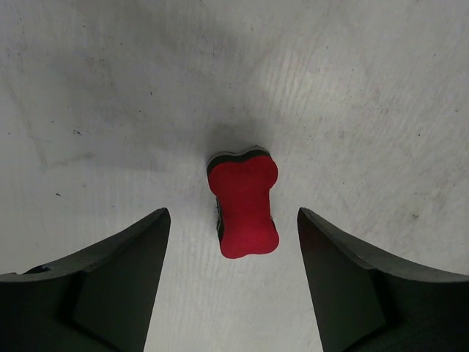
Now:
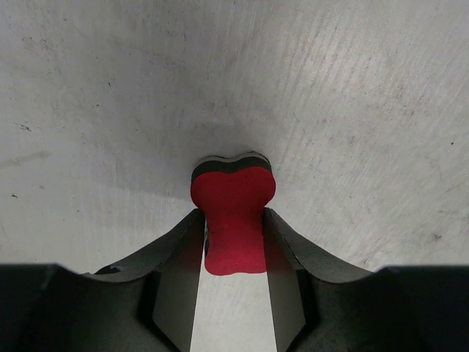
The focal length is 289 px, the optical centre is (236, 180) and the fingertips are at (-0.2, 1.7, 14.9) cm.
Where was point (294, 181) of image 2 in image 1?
[298, 171]
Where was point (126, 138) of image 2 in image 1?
[161, 138]
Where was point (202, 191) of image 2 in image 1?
[217, 181]
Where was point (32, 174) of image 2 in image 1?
[77, 173]
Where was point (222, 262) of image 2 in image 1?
[235, 245]
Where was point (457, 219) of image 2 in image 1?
[429, 199]
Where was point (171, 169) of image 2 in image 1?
[197, 164]
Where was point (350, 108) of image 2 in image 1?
[340, 109]
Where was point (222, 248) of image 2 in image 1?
[235, 232]
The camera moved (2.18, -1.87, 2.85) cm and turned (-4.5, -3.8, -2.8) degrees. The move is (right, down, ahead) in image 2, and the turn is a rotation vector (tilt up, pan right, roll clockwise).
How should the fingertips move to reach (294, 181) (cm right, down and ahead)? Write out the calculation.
In image 1: (298, 171)
Lens distortion: small
With the camera's turn undone = (298, 171) rotated by (4.5, 3.8, 2.8) degrees = (320, 151)
Shift in y = 151 - 181 = -30 px
Pixels from centre = 151 - 180 = -29 px
Depth = (focal length × move down - pixels from centre × move ahead) / shift = (289 × (-1.87) - (-29) × 2.85) / (-30) = (-540.43 - (-82.65)) / (-30) = -457.78 / (-30) = 15.3 cm
Right of the camera = (x - centre x) × depth / focal length = (294 - 236) × 15.3 / 289 = 3.1 cm
Down from the camera = (y - centre y) × depth / focal length = (181 - 180) × 15.3 / 289 = 0.1 cm
Offset = (right, down, depth) - fingertips = (3.1, 0.1, 15.3) - (-0.2, 1.7, 14.9) = (3.3, -1.6, 0.4) cm
Between the fingers? maybe
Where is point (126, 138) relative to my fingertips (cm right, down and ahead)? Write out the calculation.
In image 1: (161, 138)
Lens distortion: small
With the camera's turn undone = (161, 138) rotated by (4.5, 3.8, 2.8) degrees = (183, 112)
Shift in x = 183 - 126 = 57 px
Pixels from centre = 183 - 236 = -53 px
Depth = (focal length × move right - pixels from centre × move ahead) / shift = (289 × 2.18 - (-53) × 2.85) / 57 = (630.02 - (-151.05)) / 57 = 781.07 / 57 = 13.7 cm
Right of the camera = (x - centre x) × depth / focal length = (126 - 236) × 13.7 / 289 = -5.2 cm
Down from the camera = (y - centre y) × depth / focal length = (138 - 180) × 13.7 / 289 = -2.0 cm
Offset = (right, down, depth) - fingertips = (-5.2, -2.0, 13.7) - (-0.2, 1.7, 14.9) = (-5.0, -3.7, -1.2) cm
Between the fingers? no
